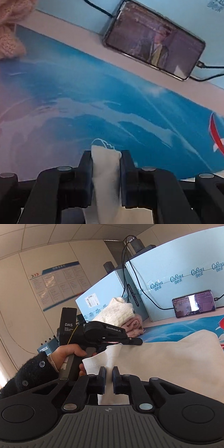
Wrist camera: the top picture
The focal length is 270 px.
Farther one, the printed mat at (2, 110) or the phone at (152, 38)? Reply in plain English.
Of the printed mat at (2, 110) and the phone at (152, 38), the one with the larger depth is the phone.
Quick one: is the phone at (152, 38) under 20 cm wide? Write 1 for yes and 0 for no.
1
